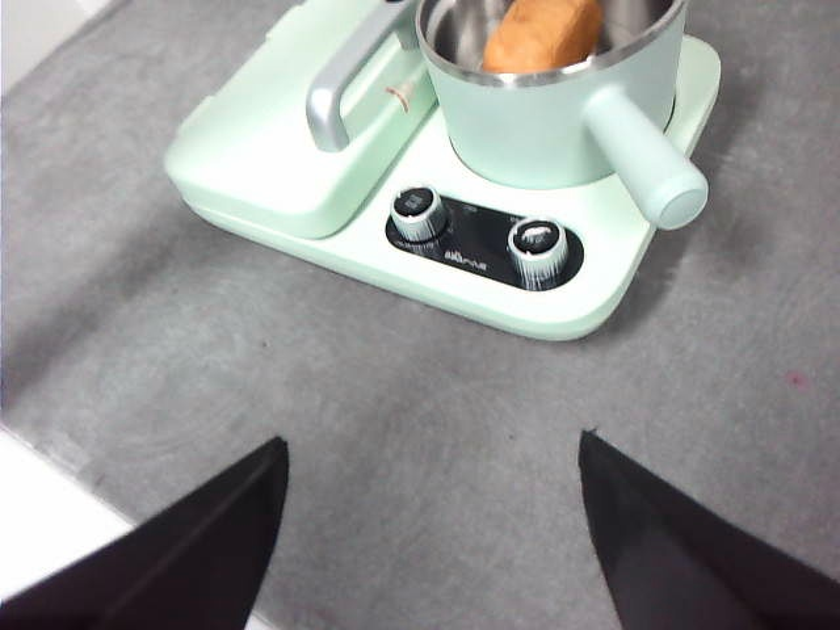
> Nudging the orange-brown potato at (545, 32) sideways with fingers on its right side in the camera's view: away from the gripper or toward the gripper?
Toward the gripper.
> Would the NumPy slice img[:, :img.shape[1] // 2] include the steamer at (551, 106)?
No.
